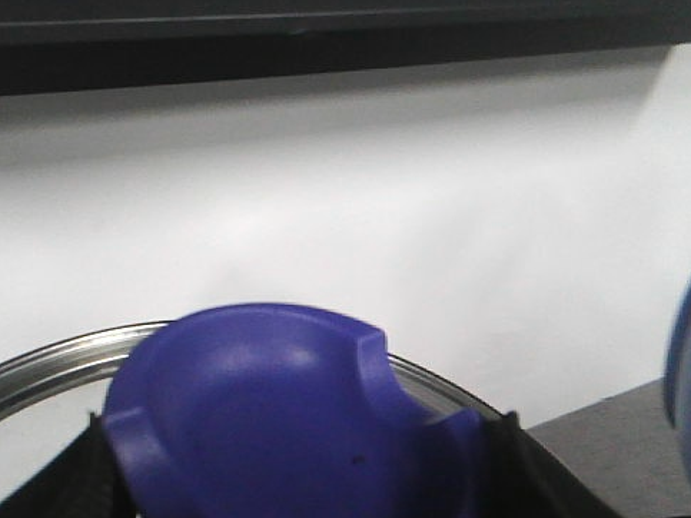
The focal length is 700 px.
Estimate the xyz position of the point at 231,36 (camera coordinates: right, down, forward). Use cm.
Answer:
(-3.8, -7.4, 23.5)

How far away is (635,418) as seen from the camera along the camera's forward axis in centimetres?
57.7

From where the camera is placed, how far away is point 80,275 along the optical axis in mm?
314

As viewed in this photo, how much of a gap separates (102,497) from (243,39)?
7.16 inches

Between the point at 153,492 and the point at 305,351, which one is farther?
the point at 305,351

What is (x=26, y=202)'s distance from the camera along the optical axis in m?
0.289

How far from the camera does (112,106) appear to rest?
293mm

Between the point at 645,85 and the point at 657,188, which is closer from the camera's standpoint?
the point at 645,85

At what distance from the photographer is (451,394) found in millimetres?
202

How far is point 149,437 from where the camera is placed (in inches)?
4.00

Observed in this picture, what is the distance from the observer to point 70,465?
8.9 centimetres

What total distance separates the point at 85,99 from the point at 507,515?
0.818 ft

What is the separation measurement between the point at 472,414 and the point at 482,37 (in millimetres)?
218

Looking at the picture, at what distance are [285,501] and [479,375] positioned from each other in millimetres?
408

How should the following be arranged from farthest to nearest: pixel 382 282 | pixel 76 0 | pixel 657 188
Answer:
pixel 657 188 → pixel 382 282 → pixel 76 0

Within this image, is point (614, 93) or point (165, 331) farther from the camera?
point (614, 93)

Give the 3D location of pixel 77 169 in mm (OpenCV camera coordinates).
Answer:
(-114, -38, 296)

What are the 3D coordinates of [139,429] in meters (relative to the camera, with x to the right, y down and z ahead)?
(-0.030, 0.025, 0.101)

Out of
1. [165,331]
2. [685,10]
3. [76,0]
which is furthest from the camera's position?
[685,10]

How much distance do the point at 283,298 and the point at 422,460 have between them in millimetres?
270

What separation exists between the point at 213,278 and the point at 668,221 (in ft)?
1.191

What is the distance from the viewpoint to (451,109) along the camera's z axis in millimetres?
392

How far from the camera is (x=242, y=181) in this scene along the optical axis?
340 millimetres
